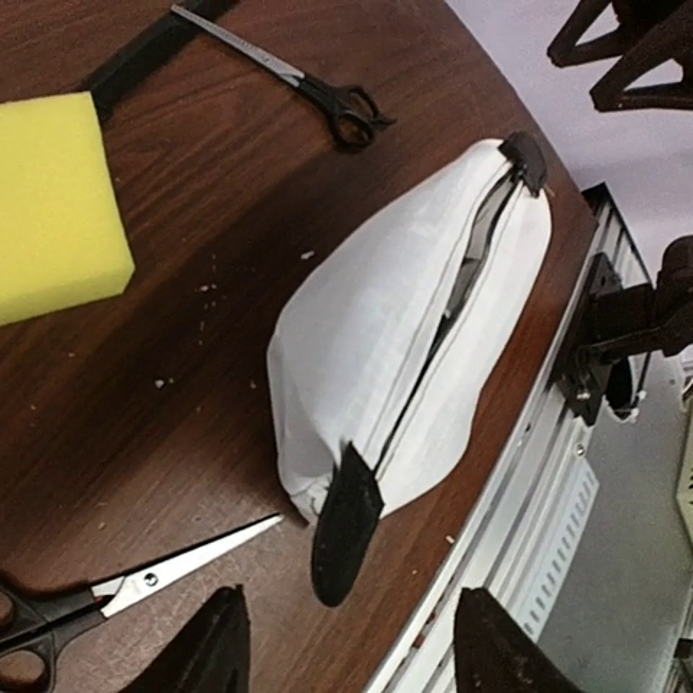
Q: Is the white zip pouch inside 70 millimeters of the manipulator's finger tips? Write 1 for yes and 0 for no.
A: 0
Q: Is it an upward or downward move in the gripper's image to point at the yellow sponge?
A: up
Q: In this picture, how far from the camera is the yellow sponge? A rough figure will do.
A: 145 millimeters
Q: Which way, and how far, should the hand shift sideways to be centered on the yellow sponge? A rough figure will do.
A: left by 120 millimeters
